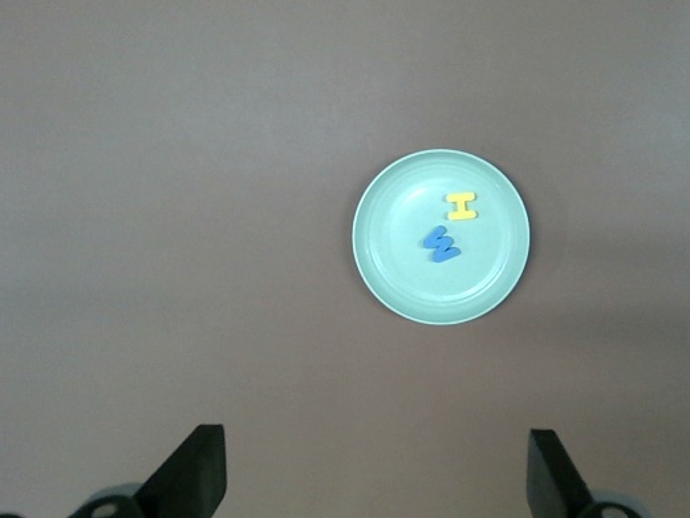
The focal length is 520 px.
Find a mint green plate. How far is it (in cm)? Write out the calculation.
Position in the image: (393, 275)
Edges: (352, 237), (531, 237)
Size in the image = 531 - 352 = 179 px
Real size ~ 20.2 cm
Depth = focal length * real size / size in the image = 520 * 20.2 / 179 = 58.7 cm
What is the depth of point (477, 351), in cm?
62.5
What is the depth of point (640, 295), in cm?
59.8
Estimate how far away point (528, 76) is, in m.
0.567
